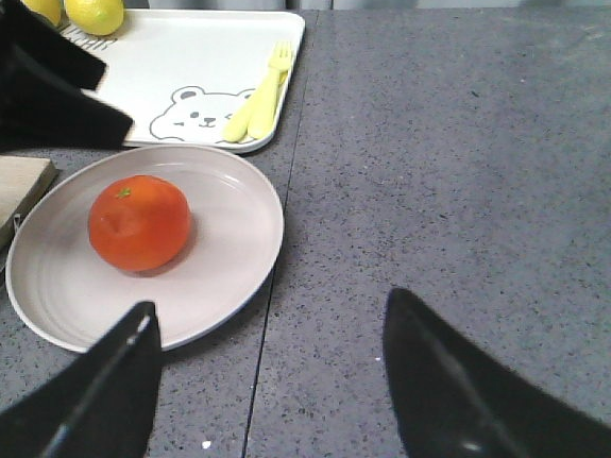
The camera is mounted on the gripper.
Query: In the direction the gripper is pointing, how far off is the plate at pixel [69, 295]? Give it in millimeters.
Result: 221 millimeters
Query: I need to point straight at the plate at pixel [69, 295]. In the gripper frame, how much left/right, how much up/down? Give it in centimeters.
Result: 14.1 centimeters to the left; 12.6 centimeters down
